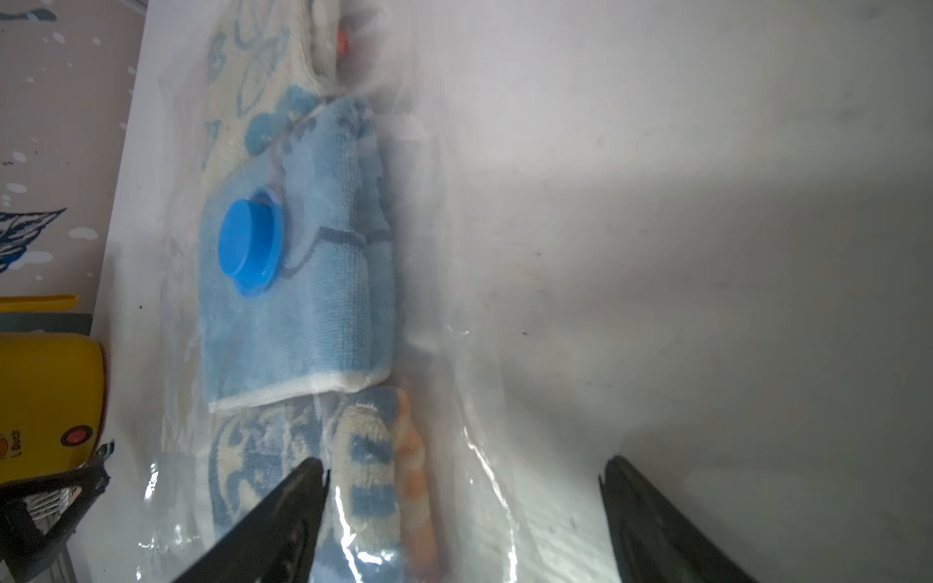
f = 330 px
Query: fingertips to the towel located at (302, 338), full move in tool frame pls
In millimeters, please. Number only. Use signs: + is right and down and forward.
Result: (-67, -10, +49)
